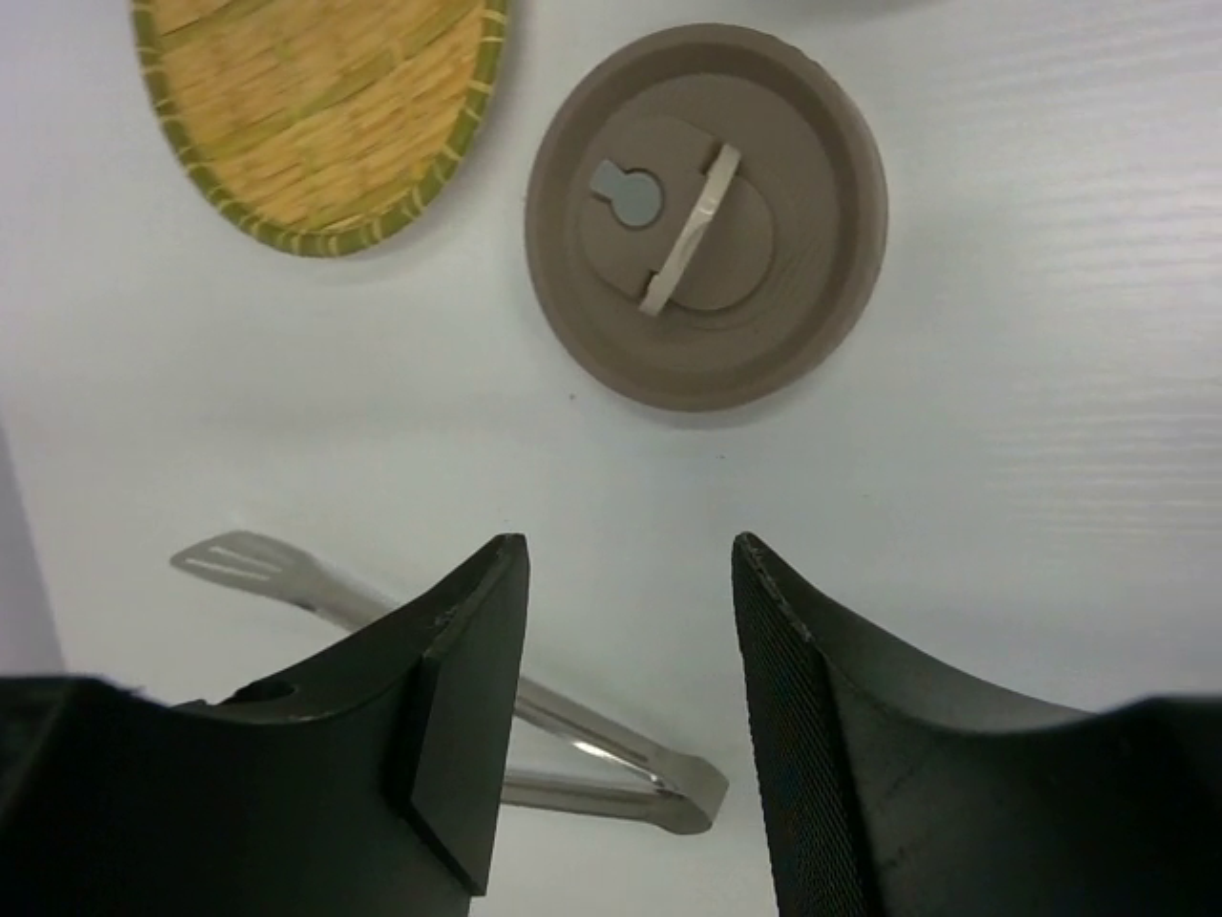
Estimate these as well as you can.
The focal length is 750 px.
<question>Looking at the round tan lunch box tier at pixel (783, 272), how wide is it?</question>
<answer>12 cm.</answer>
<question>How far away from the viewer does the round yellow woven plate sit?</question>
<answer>29 cm.</answer>
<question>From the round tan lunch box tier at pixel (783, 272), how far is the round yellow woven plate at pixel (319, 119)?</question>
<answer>19 cm.</answer>
